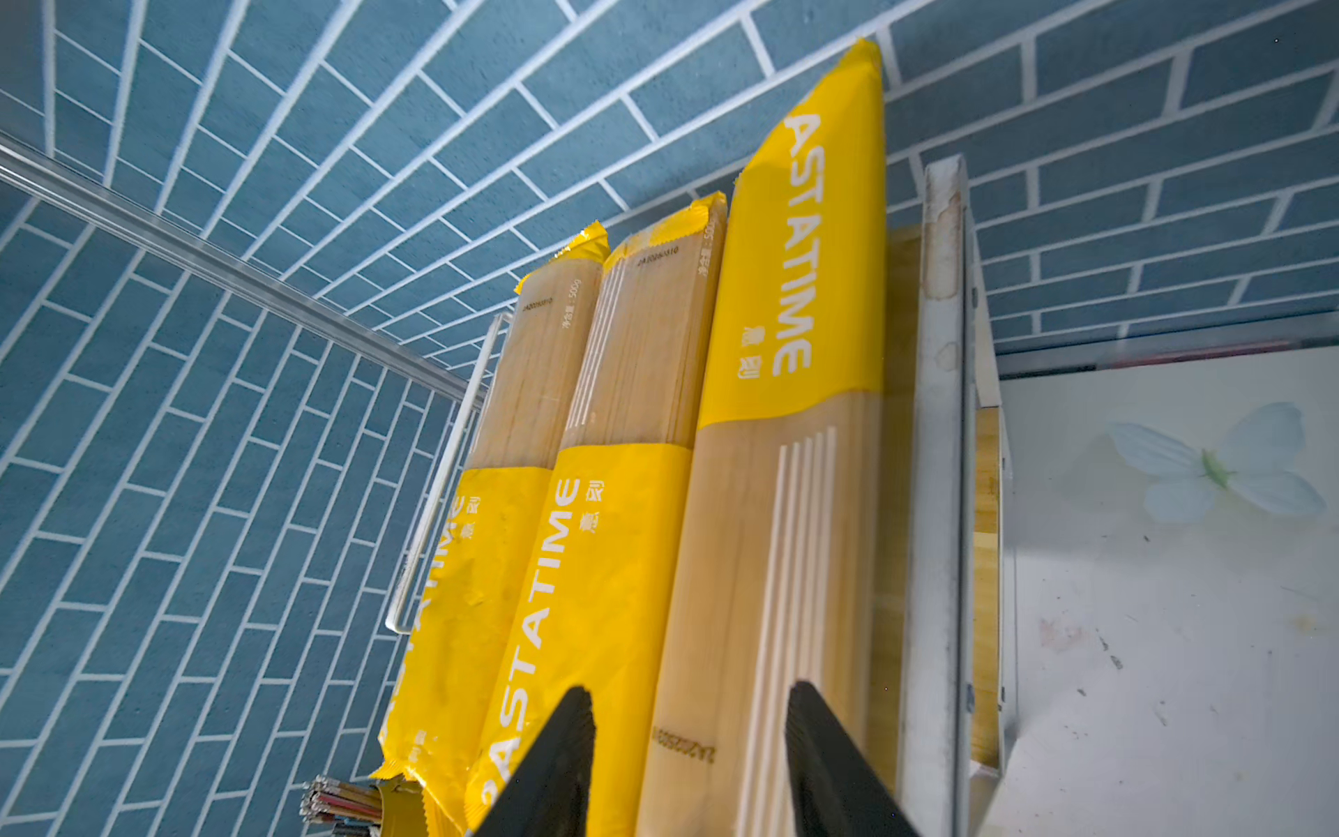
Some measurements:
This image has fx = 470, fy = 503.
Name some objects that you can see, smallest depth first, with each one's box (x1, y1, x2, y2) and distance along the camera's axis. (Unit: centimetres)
- yellow pasta package: [637, 41, 886, 837], 14.9 cm
- white metal rack: [386, 157, 1000, 837], 16.1 cm
- yellow pasta package: [466, 194, 725, 837], 18.8 cm
- yellow pasta package: [374, 223, 609, 837], 21.1 cm

